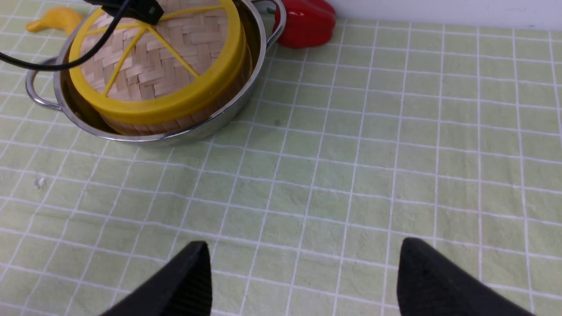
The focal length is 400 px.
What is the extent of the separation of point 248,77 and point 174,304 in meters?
0.44

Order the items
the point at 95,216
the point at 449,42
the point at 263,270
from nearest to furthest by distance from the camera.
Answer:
the point at 263,270 → the point at 95,216 → the point at 449,42

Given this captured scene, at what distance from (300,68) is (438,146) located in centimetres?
21.7

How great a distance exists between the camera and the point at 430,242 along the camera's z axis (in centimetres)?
43.4

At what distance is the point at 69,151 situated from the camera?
532 mm

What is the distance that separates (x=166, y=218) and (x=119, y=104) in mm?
142

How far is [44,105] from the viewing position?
19.41 inches

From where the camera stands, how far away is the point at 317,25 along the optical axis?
54.4 centimetres

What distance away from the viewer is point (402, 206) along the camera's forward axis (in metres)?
0.46

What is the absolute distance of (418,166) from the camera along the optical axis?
477 millimetres

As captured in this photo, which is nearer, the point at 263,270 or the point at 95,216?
the point at 263,270

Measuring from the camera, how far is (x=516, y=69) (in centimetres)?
53.2

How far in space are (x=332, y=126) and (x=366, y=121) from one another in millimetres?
45

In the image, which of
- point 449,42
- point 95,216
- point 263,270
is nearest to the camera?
point 263,270

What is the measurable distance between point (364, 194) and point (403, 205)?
45mm

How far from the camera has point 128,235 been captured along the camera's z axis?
46.8 centimetres

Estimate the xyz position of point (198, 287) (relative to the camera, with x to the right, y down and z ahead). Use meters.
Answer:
(-0.024, 0.032, 0.105)

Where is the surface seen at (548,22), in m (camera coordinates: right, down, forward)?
(0.357, -0.197, 0.549)

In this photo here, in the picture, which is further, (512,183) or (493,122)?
(493,122)

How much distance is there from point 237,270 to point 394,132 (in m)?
0.26

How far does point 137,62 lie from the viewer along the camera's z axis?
463mm

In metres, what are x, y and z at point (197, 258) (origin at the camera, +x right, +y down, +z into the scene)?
(-0.024, 0.024, 0.104)

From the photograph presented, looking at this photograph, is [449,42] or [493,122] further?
[449,42]
